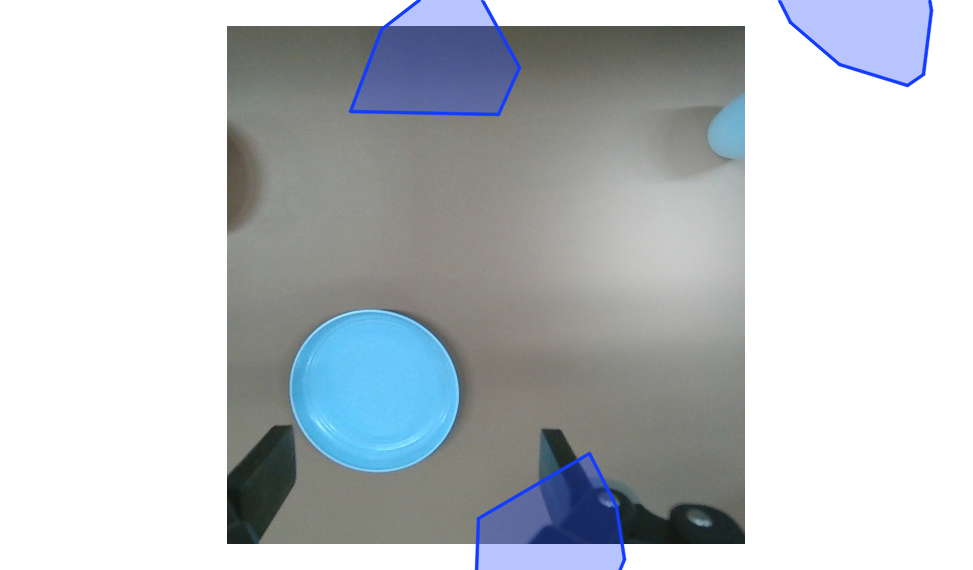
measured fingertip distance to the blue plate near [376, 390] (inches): 14.1
